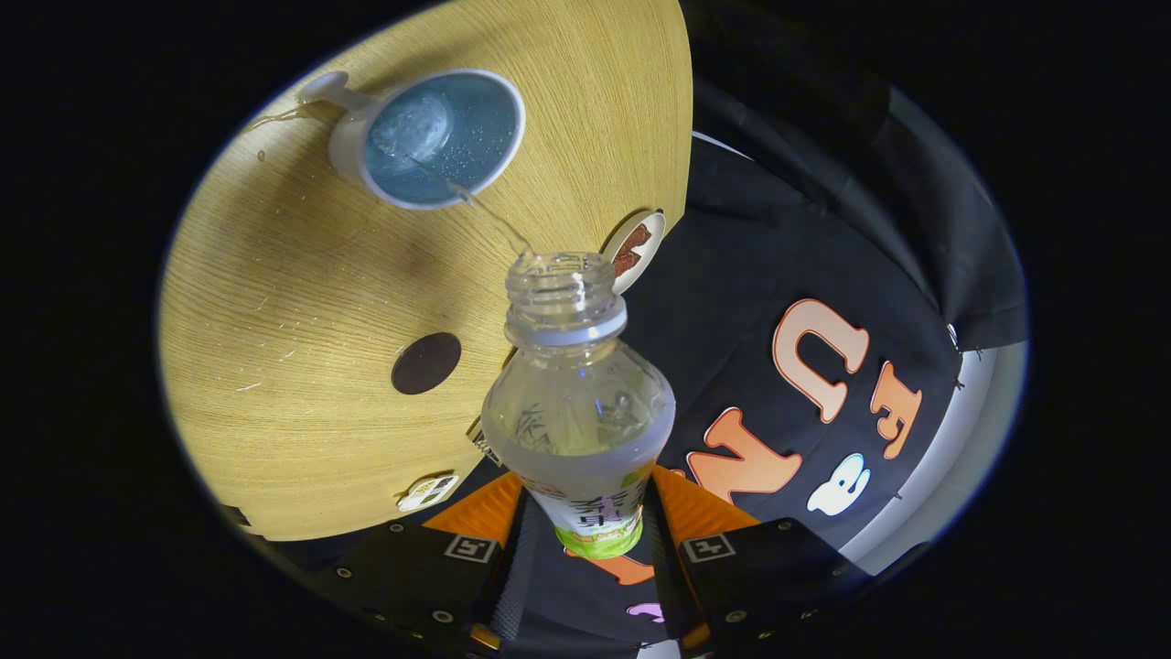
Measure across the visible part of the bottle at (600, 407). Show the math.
Actual size ≈ 5.9 cm
Edge pixels: (491, 386), (673, 422)
Apparent size = sqrt((673 - 491)^2 + (422 - 386)^2) = 186 px
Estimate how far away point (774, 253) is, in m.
0.691
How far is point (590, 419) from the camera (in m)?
0.080
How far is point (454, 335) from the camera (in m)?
0.364
